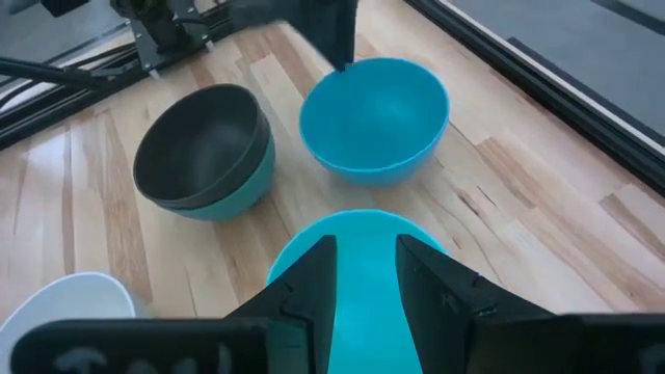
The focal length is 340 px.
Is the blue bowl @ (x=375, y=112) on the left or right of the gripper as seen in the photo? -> right
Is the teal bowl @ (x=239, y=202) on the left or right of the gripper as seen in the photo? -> left
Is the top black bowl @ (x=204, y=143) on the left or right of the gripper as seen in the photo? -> left
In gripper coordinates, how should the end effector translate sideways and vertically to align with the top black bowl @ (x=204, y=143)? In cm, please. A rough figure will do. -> 17 to the left and 4 down
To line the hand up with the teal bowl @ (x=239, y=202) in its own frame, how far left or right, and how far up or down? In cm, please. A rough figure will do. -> 11 to the left and 8 down
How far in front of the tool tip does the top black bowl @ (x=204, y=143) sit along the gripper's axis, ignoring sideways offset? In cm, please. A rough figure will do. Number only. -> 31
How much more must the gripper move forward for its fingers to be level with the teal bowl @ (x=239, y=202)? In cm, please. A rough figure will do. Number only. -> 22
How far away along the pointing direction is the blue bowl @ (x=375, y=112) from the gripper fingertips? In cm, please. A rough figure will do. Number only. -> 32
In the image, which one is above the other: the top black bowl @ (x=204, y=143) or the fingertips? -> the top black bowl @ (x=204, y=143)
